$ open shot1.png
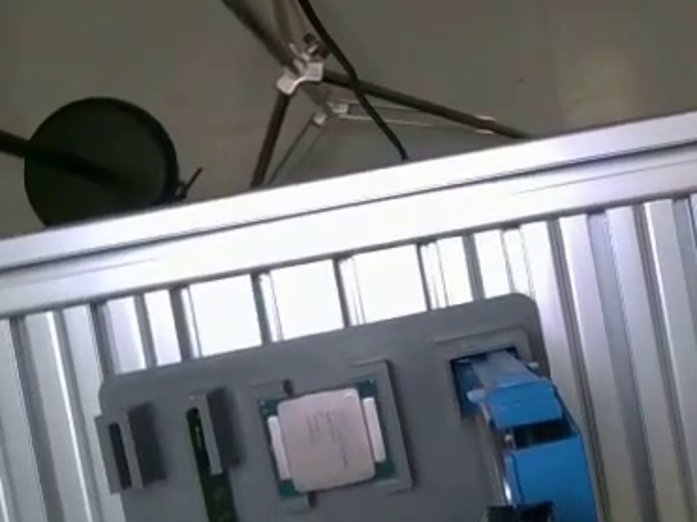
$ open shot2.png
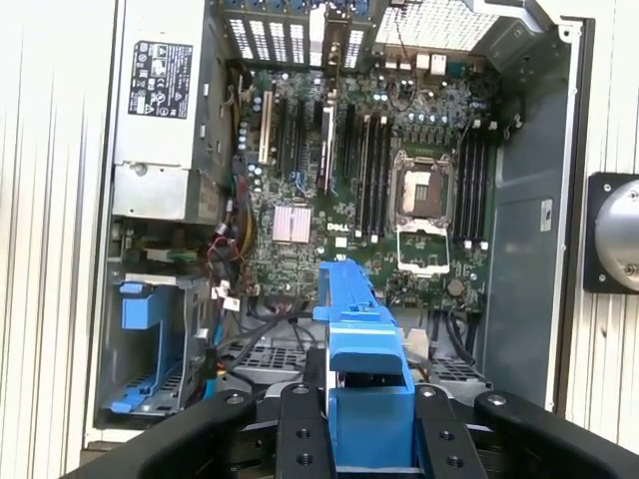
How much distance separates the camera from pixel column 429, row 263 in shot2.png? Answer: About 492 millimetres
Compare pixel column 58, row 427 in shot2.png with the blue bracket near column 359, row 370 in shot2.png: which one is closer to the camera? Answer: The blue bracket near column 359, row 370 in shot2.png
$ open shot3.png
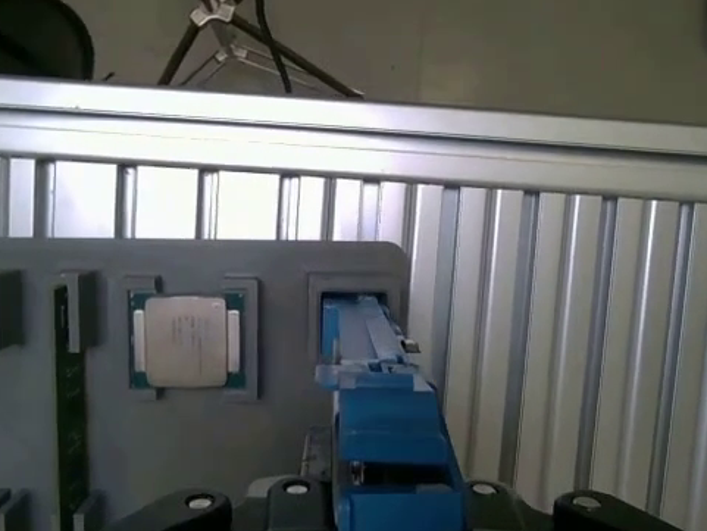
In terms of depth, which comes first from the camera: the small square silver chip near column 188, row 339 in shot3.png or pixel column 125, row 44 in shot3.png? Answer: The small square silver chip near column 188, row 339 in shot3.png
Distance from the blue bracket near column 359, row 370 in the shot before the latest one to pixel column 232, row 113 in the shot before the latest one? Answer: About 426 millimetres
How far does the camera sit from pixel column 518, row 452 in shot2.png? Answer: About 105 millimetres
